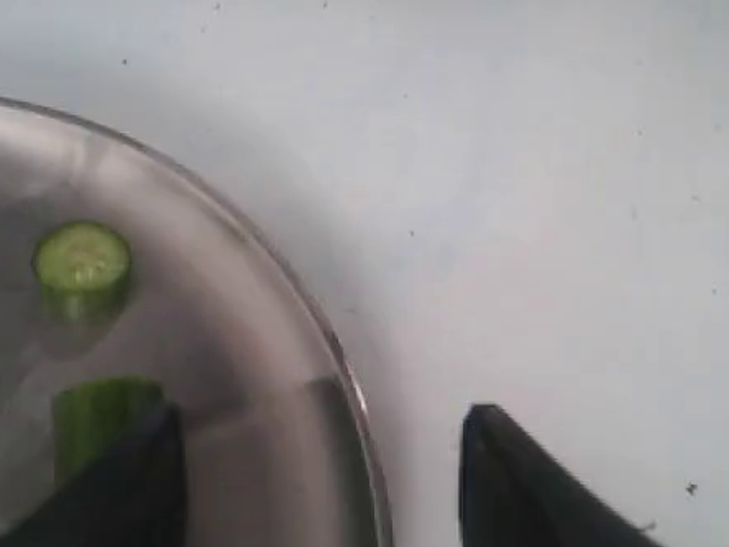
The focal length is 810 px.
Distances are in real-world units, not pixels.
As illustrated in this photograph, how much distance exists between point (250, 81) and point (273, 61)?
12 millimetres

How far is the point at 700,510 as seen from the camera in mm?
226

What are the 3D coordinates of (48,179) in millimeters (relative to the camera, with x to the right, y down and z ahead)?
(-98, -29, 244)

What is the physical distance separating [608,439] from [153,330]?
13.0 centimetres

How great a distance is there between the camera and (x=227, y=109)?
27.5 centimetres

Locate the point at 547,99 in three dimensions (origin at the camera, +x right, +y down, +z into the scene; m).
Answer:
(0.065, -0.062, 0.290)

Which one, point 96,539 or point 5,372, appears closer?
point 96,539

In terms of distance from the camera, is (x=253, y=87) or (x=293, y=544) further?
(x=253, y=87)

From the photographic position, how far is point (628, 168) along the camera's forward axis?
0.913 ft

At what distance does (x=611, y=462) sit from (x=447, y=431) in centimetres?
4.5

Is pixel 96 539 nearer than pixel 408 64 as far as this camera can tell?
Yes

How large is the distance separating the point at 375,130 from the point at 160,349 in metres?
0.108

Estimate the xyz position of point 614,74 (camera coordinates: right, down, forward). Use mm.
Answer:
(90, -72, 298)

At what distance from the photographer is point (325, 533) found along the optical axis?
0.204m

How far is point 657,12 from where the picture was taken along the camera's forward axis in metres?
0.315

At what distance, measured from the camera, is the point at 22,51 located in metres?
0.278

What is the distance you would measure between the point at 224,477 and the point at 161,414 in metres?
0.104

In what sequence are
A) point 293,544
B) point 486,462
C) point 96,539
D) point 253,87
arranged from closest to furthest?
1. point 96,539
2. point 486,462
3. point 293,544
4. point 253,87

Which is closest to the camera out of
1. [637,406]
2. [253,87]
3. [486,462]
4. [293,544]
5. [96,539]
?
[96,539]

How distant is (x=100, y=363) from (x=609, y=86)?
0.200 meters

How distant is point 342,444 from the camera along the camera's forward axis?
0.215 meters

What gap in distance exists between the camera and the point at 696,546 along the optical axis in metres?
0.221

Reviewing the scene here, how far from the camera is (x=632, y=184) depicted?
10.83 inches
